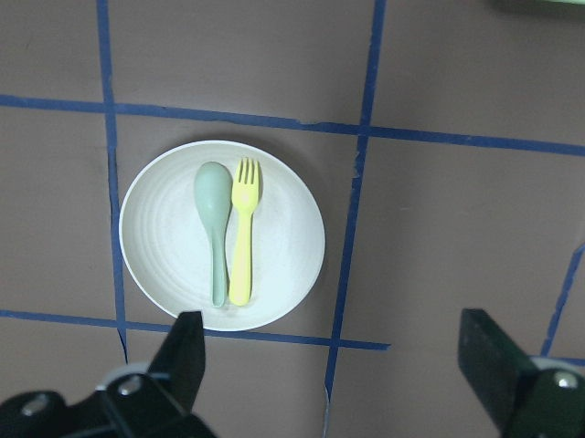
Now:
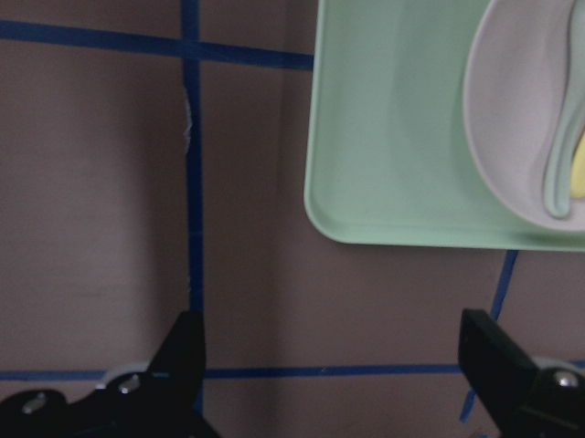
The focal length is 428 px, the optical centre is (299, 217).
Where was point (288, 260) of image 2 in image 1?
[455, 19]
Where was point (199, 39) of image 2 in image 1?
out of view
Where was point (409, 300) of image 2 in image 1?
[554, 69]
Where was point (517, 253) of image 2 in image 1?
out of view
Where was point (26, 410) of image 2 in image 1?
on the gripper
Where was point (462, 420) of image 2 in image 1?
out of view
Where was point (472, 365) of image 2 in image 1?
on the gripper
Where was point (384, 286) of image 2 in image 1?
[534, 52]
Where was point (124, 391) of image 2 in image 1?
on the gripper
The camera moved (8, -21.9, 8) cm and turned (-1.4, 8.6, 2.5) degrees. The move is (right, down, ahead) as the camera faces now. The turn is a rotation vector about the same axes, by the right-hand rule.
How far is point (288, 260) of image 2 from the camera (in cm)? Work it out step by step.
Match in image 1: (455, 19)
Lens distortion: small
Corrected for the turn = (455, 19) rotated by (1.4, -8.6, -2.5) degrees = (378, 9)
Disparity in y = 9 - 260 = -251 px
Pixels from centre = 9 - 217 = -208 px
Depth = (focal length * move down - pixels from centre * move ahead) / disparity = (428 * (-21.9) - (-208) * 8) / (-251) = (-9373.2 - (-1664)) / (-251) = -7709.2 / (-251) = 30.7 cm
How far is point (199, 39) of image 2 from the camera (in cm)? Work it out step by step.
Match in image 1: out of view, so can't triangulate
Depth ≈ 24.7 cm
